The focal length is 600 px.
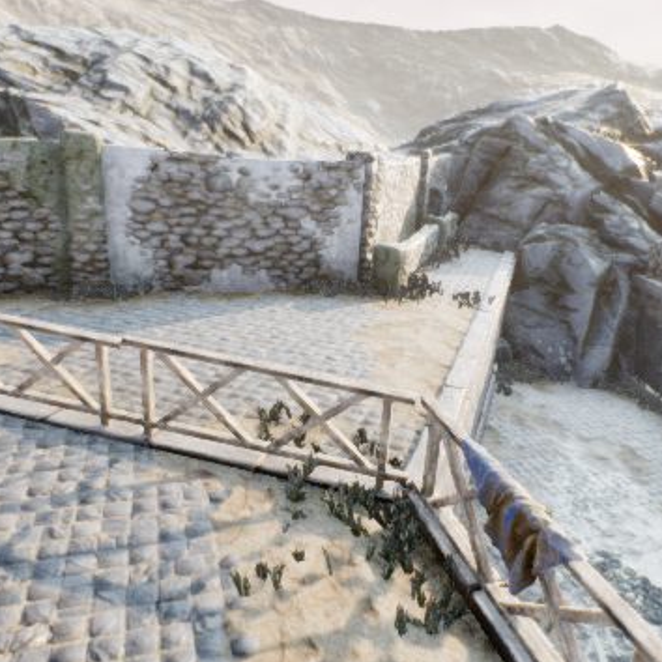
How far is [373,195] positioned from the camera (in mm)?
14046

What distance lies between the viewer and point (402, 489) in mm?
6495

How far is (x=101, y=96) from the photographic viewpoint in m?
18.6

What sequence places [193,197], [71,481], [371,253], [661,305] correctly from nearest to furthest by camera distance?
[71,481], [193,197], [371,253], [661,305]

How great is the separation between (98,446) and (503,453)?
9.74m

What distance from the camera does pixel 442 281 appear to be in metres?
16.1

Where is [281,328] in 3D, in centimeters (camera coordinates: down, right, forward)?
(-5, -91, 1162)

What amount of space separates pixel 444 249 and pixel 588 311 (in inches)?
195

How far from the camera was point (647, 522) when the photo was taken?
11.5 meters

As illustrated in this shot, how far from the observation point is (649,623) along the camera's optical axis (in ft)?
29.7

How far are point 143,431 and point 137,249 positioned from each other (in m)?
6.60

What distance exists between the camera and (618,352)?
18315 millimetres

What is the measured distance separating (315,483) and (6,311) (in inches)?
317

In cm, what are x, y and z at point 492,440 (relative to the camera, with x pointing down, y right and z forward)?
(272, 406, 1456)

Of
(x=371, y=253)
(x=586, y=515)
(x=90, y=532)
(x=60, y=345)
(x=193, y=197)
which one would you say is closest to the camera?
(x=90, y=532)

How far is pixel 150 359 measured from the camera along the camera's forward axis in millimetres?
7120

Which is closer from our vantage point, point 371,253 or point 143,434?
point 143,434

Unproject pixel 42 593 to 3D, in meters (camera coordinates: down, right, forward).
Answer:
(2.13, -2.31, 5.02)

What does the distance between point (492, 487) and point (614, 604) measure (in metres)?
1.36

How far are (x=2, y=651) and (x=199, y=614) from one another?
4.44 feet

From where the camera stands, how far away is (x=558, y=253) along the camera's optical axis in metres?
19.0

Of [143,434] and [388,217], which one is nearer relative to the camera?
[143,434]
